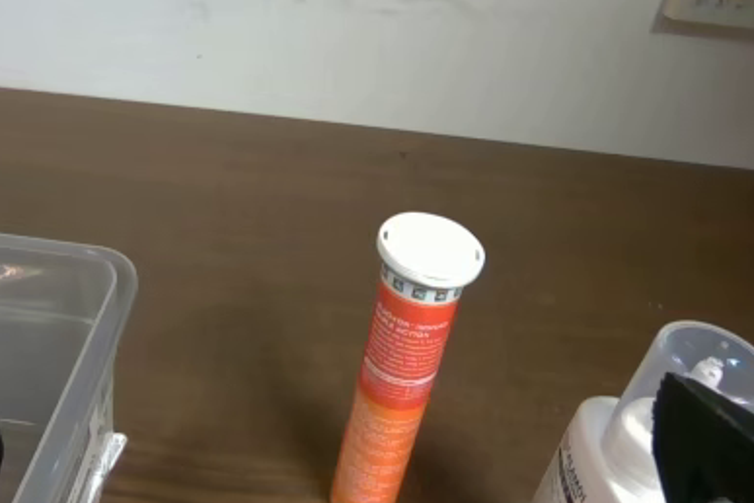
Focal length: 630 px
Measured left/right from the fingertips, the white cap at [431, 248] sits 4 centimetres right.
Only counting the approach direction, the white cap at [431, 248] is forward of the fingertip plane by 11 centimetres.
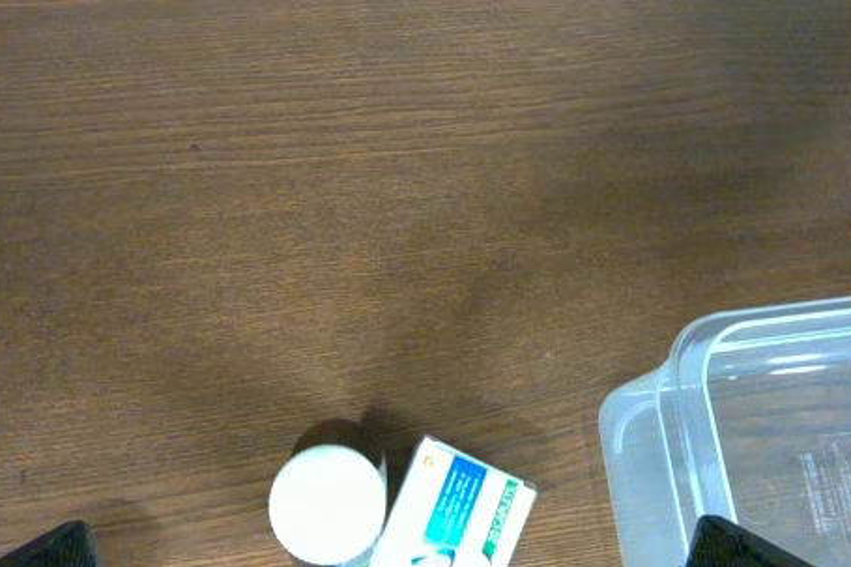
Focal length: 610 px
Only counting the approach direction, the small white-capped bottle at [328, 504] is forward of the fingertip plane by 5 centimetres.
